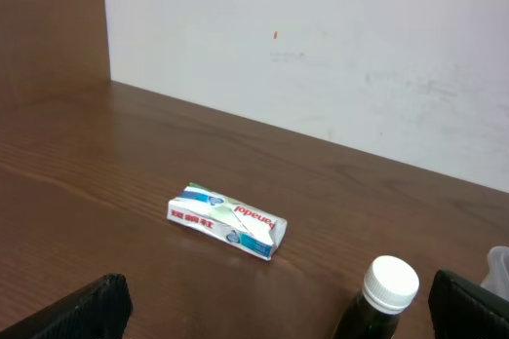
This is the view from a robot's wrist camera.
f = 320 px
Q: How far should the jaws open to grab the packet, in centimeters?
A: 5 cm
Q: What's the physical length of the packet, in centimeters?
A: 13 cm
Q: Figure out whether the white cap or the packet is nearer the camera.
A: the white cap
Q: dist the packet @ column 227, row 220 to the white cap @ column 379, row 307, in centimeters?
A: 18 cm
